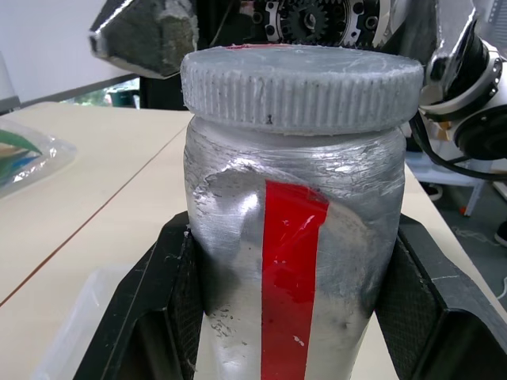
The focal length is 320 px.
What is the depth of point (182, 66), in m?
0.061
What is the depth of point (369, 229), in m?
0.062
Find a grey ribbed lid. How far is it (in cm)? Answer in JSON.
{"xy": [280, 89], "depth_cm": 5.2}
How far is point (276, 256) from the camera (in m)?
0.062
